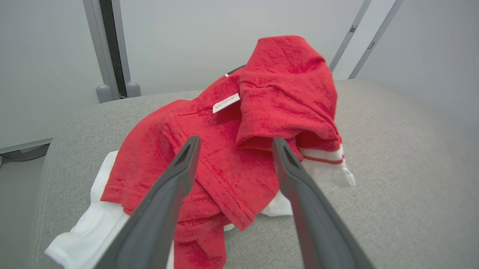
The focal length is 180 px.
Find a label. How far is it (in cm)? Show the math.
Location: (233, 98)
Endpoints: (212, 109), (238, 95)
Span in pixels = sqrt((238 - 212)**2 + (109 - 95)**2) = 30 px
Real span ~ 2.6 cm
Distance from the camera = focal length * real span / span in pixels = 180 * 2.6 / 30 = 15.6 cm
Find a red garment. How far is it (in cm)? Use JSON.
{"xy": [283, 85], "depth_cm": 14.0}
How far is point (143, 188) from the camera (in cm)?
16.9
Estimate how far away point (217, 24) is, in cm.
58.1
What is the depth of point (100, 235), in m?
0.170
